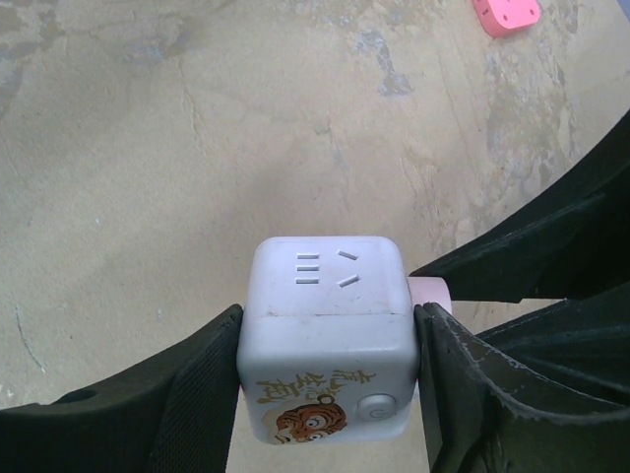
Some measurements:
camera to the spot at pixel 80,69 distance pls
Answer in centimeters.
Around 24.6 centimetres.

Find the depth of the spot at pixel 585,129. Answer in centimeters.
Around 40.6 centimetres.

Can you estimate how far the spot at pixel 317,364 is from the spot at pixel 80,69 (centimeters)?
Around 21.9 centimetres.

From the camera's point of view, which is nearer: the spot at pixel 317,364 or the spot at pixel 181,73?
The spot at pixel 317,364.

